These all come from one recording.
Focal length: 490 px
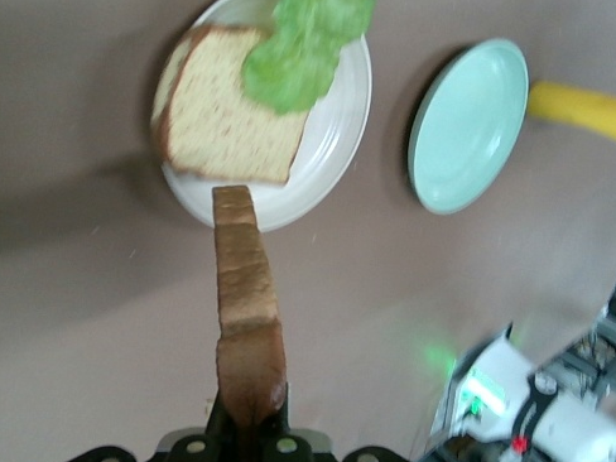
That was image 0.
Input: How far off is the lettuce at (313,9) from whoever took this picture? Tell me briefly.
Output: Around 362 mm.
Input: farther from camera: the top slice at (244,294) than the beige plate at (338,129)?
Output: Nope.
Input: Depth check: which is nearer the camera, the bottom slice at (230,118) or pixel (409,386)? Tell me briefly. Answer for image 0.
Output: It's the bottom slice at (230,118).
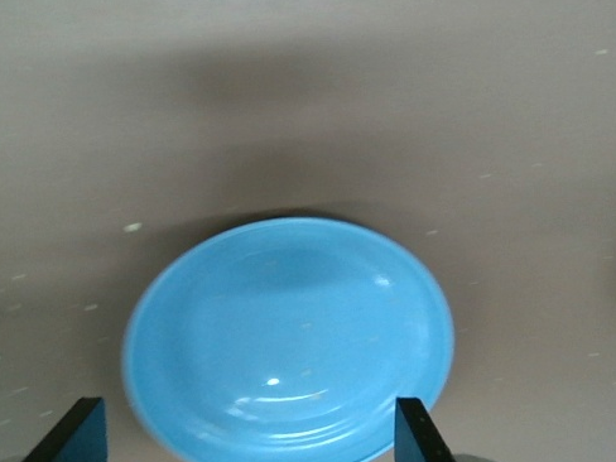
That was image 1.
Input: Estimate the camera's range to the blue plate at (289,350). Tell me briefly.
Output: 321 mm from the camera.
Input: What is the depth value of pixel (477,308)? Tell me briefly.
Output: The camera is 335 mm from pixel (477,308).
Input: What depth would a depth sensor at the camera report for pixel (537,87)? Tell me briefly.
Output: That's 279 mm.
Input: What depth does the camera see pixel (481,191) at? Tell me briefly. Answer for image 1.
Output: Approximately 300 mm.
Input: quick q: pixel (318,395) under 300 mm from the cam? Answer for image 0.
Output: Nope.
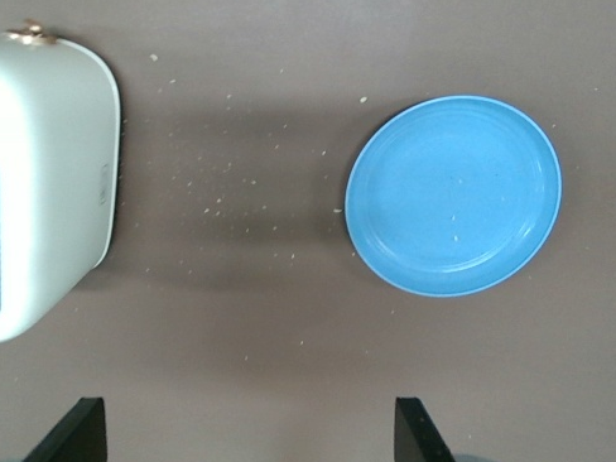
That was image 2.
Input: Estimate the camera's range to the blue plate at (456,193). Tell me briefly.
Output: The depth is 481 mm.
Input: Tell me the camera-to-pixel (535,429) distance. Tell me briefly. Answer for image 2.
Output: It's 595 mm away.
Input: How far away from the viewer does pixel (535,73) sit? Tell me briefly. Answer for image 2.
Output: I'd say 444 mm.
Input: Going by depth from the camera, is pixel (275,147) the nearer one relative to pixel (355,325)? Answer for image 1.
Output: Yep.
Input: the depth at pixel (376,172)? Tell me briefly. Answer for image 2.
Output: Pixel (376,172) sits about 471 mm away.
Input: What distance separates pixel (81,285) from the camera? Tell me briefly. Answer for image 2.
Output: 532 mm, roughly.
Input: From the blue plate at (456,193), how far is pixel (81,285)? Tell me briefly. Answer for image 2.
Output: roughly 410 mm
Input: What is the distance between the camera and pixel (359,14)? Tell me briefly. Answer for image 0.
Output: Close to 386 mm.
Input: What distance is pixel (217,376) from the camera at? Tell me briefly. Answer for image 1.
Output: Maybe 321 mm.
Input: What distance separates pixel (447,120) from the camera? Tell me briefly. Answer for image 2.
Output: I'd estimate 451 mm.
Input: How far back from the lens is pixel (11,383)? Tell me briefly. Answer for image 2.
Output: Roughly 586 mm from the viewpoint.
